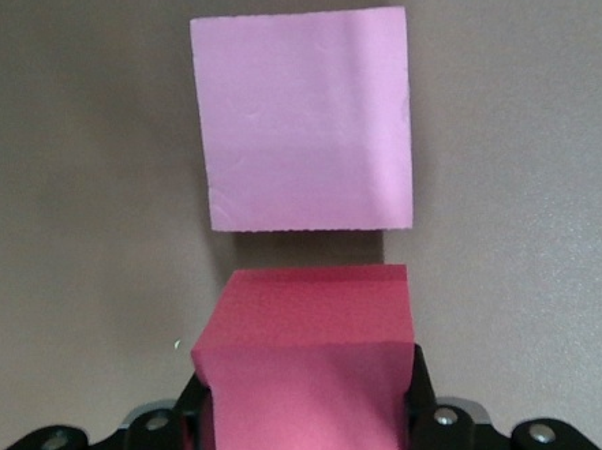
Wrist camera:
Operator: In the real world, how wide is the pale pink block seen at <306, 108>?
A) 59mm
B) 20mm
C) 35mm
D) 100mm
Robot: A)
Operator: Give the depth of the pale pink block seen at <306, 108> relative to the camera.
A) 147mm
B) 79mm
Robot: A)
